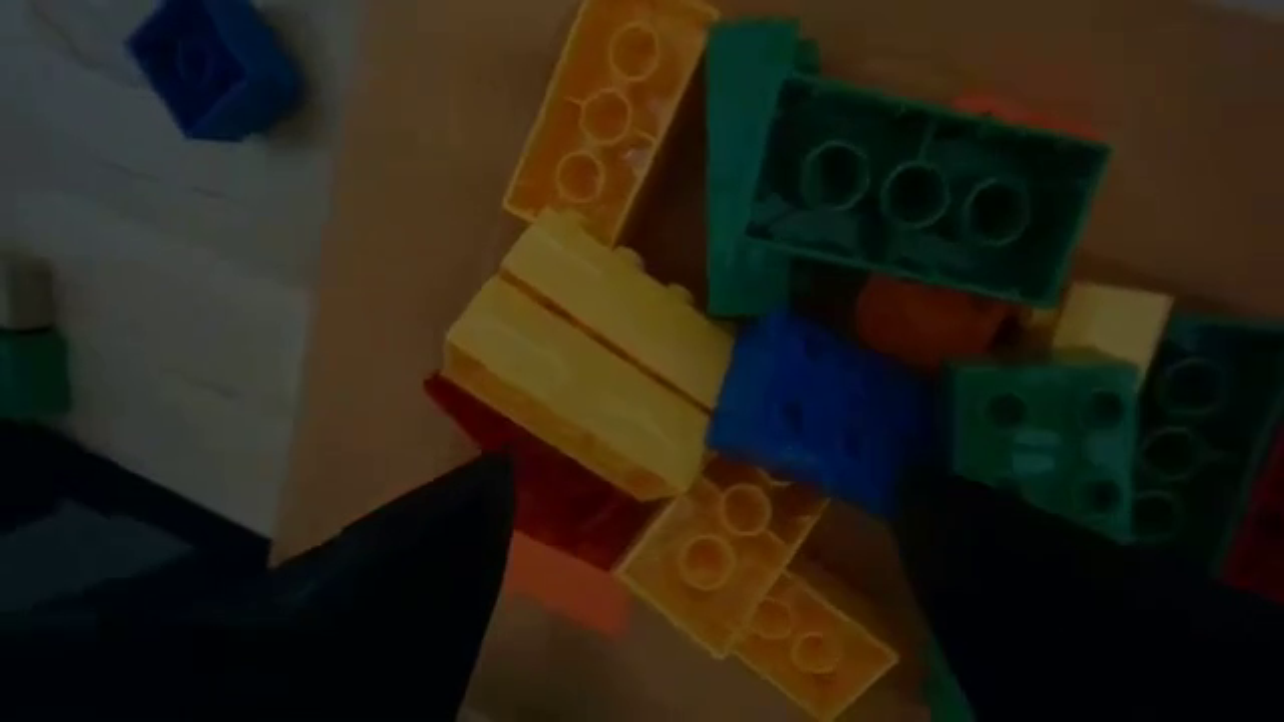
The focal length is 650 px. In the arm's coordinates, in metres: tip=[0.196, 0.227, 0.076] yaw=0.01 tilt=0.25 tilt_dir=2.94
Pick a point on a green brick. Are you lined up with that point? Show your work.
Green brick: at (1040, 412)
Where the gripper would land: (739, 391)
Error right in the picture ~ 0.060 m
Error up in the picture ~ 0.003 m
Picture right, in the arm's axes = (cos(yaw), sin(yaw)) = (cos(0.01), sin(0.01)) = (1.000, 0.010)
Picture up, in the arm's axes = (-sin(yaw), cos(yaw)) = (-0.010, 1.000)
Move = error right * picture right + error up * picture up = 0.060 * (1.000, 0.010) + 0.003 * (-0.010, 1.000) = (0.060, 0.004) m
Target = tip + move = (0.196, 0.227) + (0.060, 0.004) = (0.256, 0.231) m
Distance to move = sqrt(0.060**2 + 0.004**2) = 0.060 m
Lined up (within 0.02 m)? 0.060 >= 0.02, so no
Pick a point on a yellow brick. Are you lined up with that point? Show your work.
Yellow brick: at (528, 364)
Where the gripper would land: (739, 391)
Error right in the picture ~ -0.048 m
Error up in the picture ~ 0.005 m
Picture right, in the arm's axes = (cos(yaw), sin(yaw)) = (cos(0.01), sin(0.01)) = (1.000, 0.010)
Picture up, in the arm's axes = (-sin(yaw), cos(yaw)) = (-0.010, 1.000)
Move = error right * picture right + error up * picture up = -0.048 * (1.000, 0.010) + 0.005 * (-0.010, 1.000) = (-0.048, 0.005) m
Target = tip + move = (0.196, 0.227) + (-0.048, 0.005) = (0.148, 0.232) m
Distance to move = sqrt((-0.048)**2 + 0.005**2) = 0.048 m
Lined up (within 0.02 m)? 0.048 >= 0.02, so no
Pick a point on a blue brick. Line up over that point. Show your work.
Blue brick: at (823, 414)
Where the gripper would land: (739, 391)
Error right in the picture ~ 0.018 m
Error up in the picture ~ -0.004 m
Picture right, in the arm's axes = (cos(yaw), sin(yaw)) = (cos(0.01), sin(0.01)) = (1.000, 0.010)
Picture up, in the arm's axes = (-sin(yaw), cos(yaw)) = (-0.010, 1.000)
Move = error right * picture right + error up * picture up = 0.018 * (1.000, 0.010) + (-0.004) * (-0.010, 1.000) = (0.018, -0.004) m
Target = tip + move = (0.196, 0.227) + (0.018, -0.004) = (0.214, 0.223) m
Distance to move = sqrt(0.018**2 + (-0.004)**2) = 0.018 m
Lined up already (within 0.02 m)? 0.018 < 0.02, so yes
